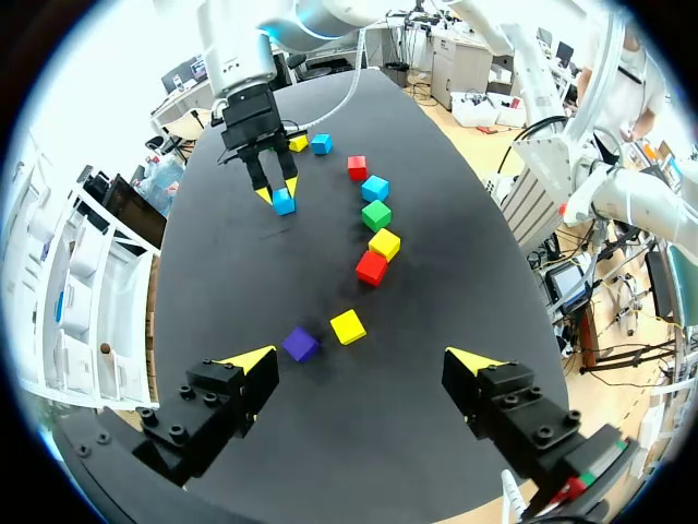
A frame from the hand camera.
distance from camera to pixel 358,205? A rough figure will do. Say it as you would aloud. Three hundred fifty-eight millimetres.
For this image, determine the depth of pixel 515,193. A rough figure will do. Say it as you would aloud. Five hundred seventy-six millimetres.
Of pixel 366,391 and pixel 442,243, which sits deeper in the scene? Pixel 442,243.
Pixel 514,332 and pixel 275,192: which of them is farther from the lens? Pixel 275,192.
